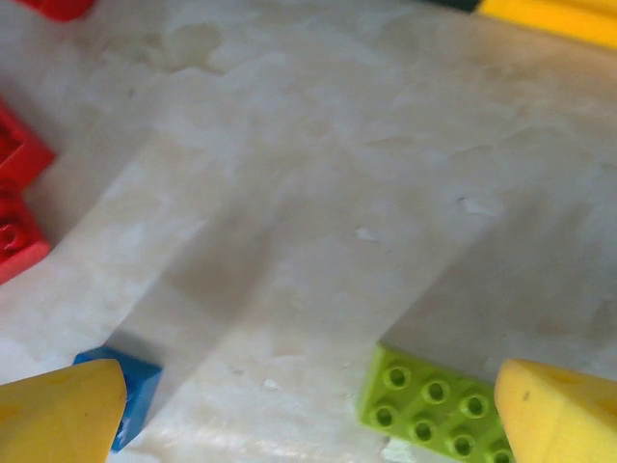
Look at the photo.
From this vantage point, how far off is the spot at pixel (x=147, y=358)?
Answer: 17.5 centimeters.
Camera-to-loose lime lego at (x=429, y=408) range?
Answer: 15.0 centimeters.
For this image, determine the depth of the spot at pixel (x=365, y=381).
Answer: 16.7 centimeters.
how far away is the spot at pixel (x=548, y=40) from the loose lime lego at (x=429, y=408)
Answer: 18.2 centimeters.
Is the distance from the camera to the spot at pixel (x=482, y=388) smaller than the distance from the camera to the spot at pixel (x=548, y=40)?
Answer: Yes.
Give the depth of the spot at pixel (x=40, y=319) relative to the camera.
Answer: 17.8 centimeters.
How far is it from the spot at pixel (x=213, y=74) over to the spot at pixel (x=40, y=319)?
Answer: 14.4 centimeters.
